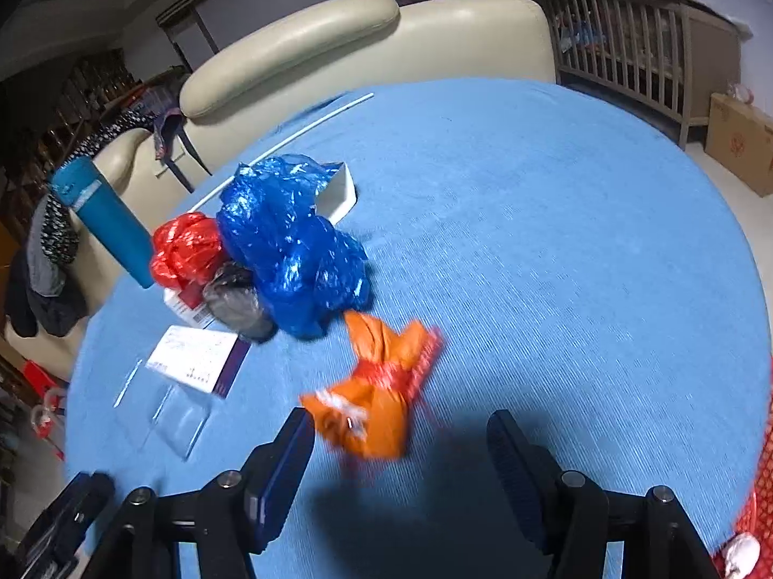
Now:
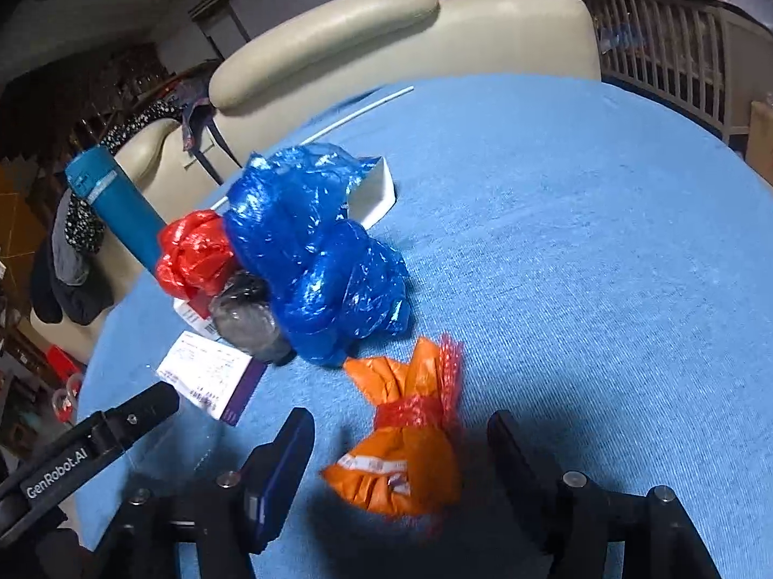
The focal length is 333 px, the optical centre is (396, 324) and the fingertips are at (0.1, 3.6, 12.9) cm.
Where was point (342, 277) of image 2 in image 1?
[315, 260]
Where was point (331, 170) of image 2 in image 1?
[303, 176]
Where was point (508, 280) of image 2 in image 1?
[451, 261]
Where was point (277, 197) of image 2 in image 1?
[262, 198]
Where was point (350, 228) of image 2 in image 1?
[319, 222]
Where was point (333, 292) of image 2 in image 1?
[307, 272]
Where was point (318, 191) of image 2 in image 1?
[293, 193]
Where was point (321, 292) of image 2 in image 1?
[299, 272]
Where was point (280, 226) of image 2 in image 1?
[265, 221]
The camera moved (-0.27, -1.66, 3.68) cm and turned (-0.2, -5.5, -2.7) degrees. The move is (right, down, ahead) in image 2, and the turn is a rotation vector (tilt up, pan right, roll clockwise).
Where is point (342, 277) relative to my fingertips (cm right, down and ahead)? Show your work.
In image 1: (315, 260)
Lens distortion: too large to triangulate
Depth by eye ≈ 13.8 cm
Right of the camera = (x - centre x) · depth / focal length = (342 - 396) · 13.8 / 333 = -2.2 cm
Down from the camera = (y - centre y) · depth / focal length = (277 - 324) · 13.8 / 333 = -1.9 cm
Offset = (right, down, depth) - fingertips = (-2.2, -1.9, 13.8) - (0.1, 3.6, 12.9) = (-2.3, -5.5, 0.9) cm
Would closing now pinch that exact spot? no
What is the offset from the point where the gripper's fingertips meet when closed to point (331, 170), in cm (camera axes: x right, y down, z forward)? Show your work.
In image 1: (303, 176)
Lens distortion: too large to triangulate
Depth by eye ≈ 14.1 cm
Right of the camera ≈ -3.0 cm
Down from the camera ≈ -7.2 cm
Offset = (right, down, depth) - fingertips = (-3.0, -7.2, 14.1) - (0.1, 3.6, 12.9) = (-3.1, -10.8, 1.2) cm
Would closing now pinch that exact spot? no
